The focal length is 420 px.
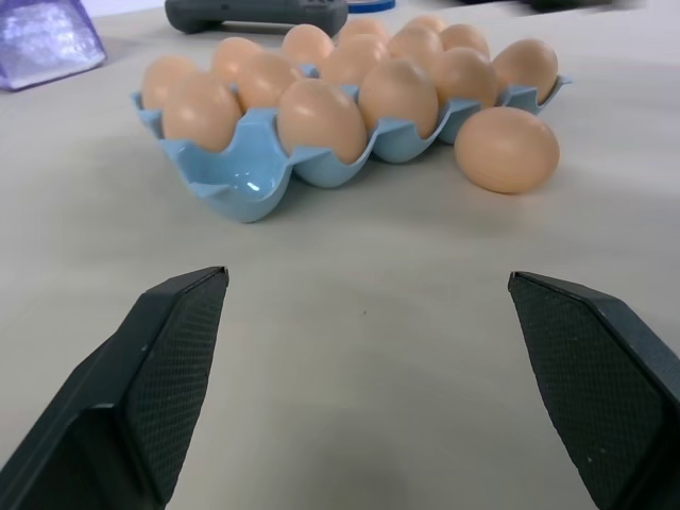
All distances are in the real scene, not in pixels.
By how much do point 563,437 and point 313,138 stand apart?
0.155 m

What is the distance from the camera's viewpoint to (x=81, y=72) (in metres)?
0.419

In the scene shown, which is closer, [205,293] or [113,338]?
[113,338]

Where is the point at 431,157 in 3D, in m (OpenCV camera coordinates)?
(0.055, -0.058, 0.244)

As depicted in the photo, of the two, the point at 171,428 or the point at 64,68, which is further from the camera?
the point at 64,68

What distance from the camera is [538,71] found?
24.8cm

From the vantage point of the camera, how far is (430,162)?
0.787 ft

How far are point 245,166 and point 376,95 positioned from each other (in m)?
0.074

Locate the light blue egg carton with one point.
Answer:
(250, 176)

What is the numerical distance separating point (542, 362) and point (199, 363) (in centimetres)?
7.1

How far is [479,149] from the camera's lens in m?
0.203

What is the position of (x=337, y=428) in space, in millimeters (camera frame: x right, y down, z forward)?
(0, 46, 112)

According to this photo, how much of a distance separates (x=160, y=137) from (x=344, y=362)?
156mm

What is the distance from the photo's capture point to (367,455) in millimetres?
107

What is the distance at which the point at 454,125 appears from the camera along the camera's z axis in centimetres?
22.8

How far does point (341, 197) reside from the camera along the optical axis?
215 millimetres

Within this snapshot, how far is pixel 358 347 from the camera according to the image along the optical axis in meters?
0.135

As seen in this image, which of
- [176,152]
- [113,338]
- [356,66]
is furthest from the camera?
[356,66]
